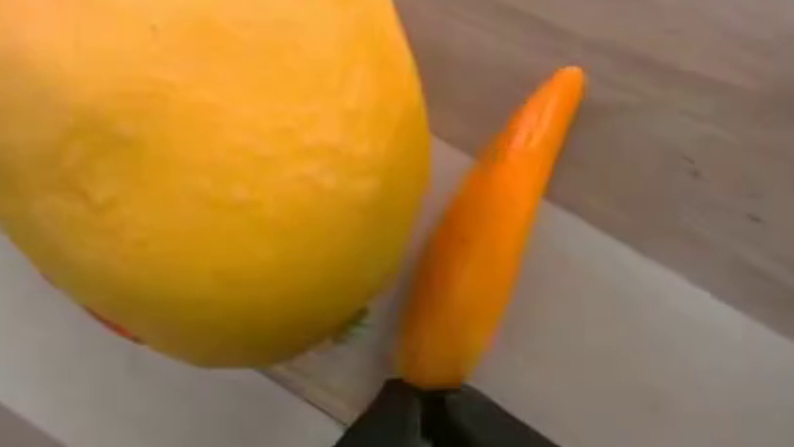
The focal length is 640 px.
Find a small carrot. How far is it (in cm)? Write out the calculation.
Position in the image: (480, 235)
Edges: (426, 387), (533, 93)
Size in the image = √((533 − 426)² + (387 − 93)²) = 313 px
True size ≈ 4.8 cm
Depth = focal length × true size ÷ size in the image = 640 × 4.8 ÷ 313 = 9.8 cm
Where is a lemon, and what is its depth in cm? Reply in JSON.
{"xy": [151, 131], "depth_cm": 6.1}
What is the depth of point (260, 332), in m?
0.074
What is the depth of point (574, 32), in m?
0.097
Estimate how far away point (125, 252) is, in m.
0.065
